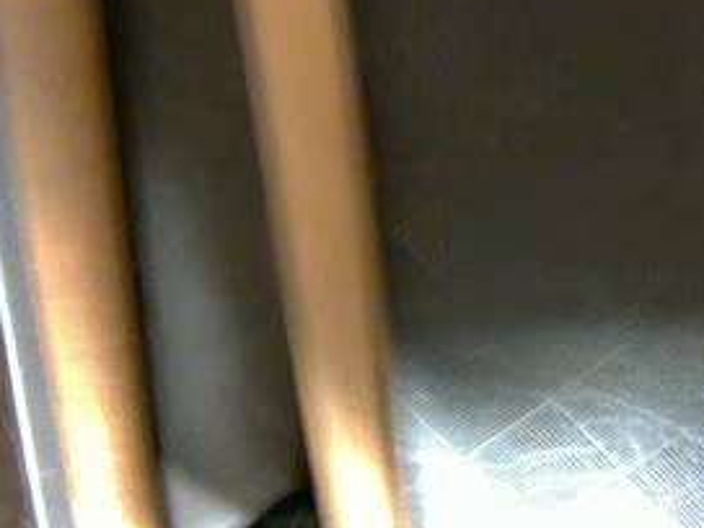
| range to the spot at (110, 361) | 0.088 m. |
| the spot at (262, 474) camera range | 0.095 m. |
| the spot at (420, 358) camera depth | 0.087 m. |
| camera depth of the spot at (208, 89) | 0.076 m. |
